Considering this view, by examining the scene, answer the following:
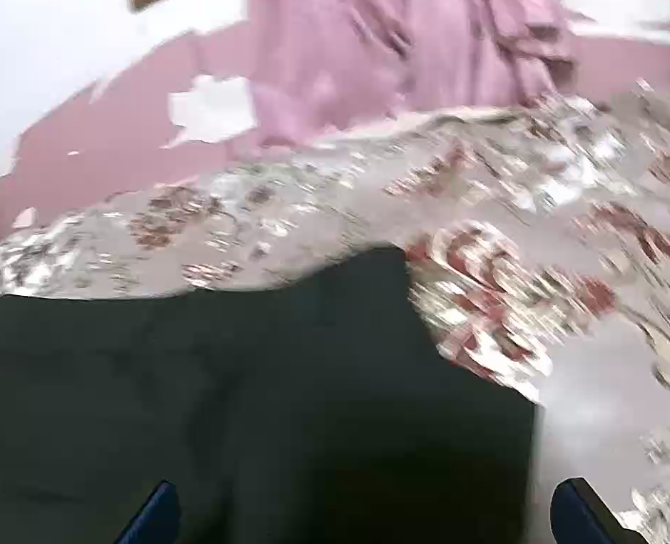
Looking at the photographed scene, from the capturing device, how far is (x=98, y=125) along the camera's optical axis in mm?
966

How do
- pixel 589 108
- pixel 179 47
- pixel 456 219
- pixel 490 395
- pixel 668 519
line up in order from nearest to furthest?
pixel 668 519 < pixel 490 395 < pixel 456 219 < pixel 589 108 < pixel 179 47

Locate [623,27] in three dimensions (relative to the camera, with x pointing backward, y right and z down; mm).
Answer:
(-699, 602, -581)

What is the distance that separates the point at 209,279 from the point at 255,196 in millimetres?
194

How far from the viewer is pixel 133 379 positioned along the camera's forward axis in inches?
8.41

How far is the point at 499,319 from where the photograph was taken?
219 mm

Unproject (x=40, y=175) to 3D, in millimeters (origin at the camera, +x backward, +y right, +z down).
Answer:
(-1041, -841, -322)

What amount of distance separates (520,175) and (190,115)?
74.4cm

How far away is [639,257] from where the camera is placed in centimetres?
31.1

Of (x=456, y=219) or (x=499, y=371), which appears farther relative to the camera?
(x=456, y=219)

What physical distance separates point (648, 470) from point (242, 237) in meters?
0.537

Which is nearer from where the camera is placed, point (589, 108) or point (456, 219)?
point (456, 219)

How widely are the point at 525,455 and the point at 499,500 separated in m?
0.023

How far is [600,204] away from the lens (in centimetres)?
45.6

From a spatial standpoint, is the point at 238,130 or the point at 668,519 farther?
the point at 238,130

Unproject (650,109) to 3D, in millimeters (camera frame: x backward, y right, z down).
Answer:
(-640, 581, -347)

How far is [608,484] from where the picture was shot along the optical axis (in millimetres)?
125

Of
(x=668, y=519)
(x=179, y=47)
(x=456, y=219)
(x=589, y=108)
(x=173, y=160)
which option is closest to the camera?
(x=668, y=519)

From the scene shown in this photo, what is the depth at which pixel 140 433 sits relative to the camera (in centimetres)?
18.2

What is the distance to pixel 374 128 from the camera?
33.02 inches

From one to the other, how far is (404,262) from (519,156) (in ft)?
1.371

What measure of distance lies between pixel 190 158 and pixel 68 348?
2.772 feet

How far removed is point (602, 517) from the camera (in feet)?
0.235
